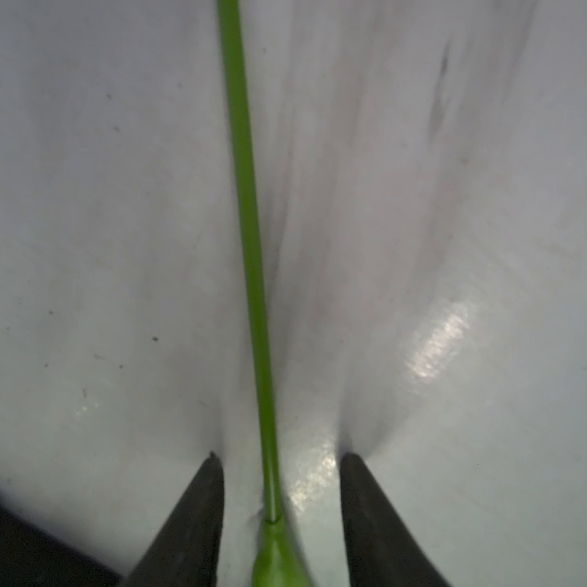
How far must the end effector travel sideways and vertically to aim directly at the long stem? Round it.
Left 1 centimetre, up 10 centimetres.
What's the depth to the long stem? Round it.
About 7 centimetres.
